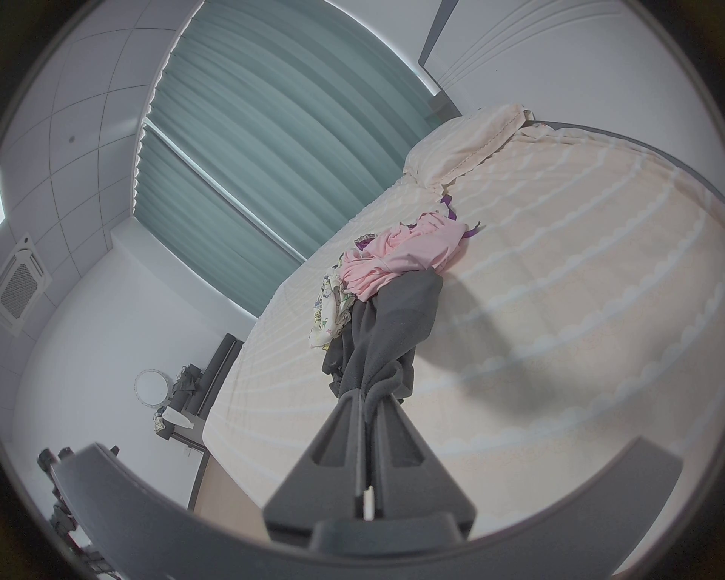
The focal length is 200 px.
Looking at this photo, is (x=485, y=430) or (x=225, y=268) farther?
(x=225, y=268)

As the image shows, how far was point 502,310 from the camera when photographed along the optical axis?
21.2 centimetres

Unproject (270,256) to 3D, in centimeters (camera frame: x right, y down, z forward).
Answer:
(-102.1, -38.3, 204.6)

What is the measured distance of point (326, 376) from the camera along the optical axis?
39.4 cm

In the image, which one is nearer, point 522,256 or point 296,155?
point 522,256

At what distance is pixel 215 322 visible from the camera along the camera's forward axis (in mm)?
2407

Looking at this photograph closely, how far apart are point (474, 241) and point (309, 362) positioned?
46.9 centimetres

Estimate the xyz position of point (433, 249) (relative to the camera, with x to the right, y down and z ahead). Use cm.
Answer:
(12.7, -7.2, 32.9)

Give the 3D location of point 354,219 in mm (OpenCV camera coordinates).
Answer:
(-44, -443, 1190)

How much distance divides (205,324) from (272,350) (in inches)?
94.29

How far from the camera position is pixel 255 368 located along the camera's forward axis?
0.81 meters

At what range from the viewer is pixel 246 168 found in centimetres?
140.3

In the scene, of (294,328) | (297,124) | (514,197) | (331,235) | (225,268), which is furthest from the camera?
(225,268)

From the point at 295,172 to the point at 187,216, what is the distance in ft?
5.09

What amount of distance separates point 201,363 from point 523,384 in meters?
3.18

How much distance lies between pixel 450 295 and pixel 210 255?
9.251 ft

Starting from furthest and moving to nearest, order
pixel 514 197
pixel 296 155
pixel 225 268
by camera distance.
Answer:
pixel 225 268, pixel 296 155, pixel 514 197

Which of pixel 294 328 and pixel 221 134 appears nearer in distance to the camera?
pixel 294 328

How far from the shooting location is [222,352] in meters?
2.29

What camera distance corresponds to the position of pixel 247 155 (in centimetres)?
132.0

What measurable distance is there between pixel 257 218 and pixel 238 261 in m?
0.74

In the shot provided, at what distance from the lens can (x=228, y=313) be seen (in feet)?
8.47

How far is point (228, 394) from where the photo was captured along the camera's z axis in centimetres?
90.0
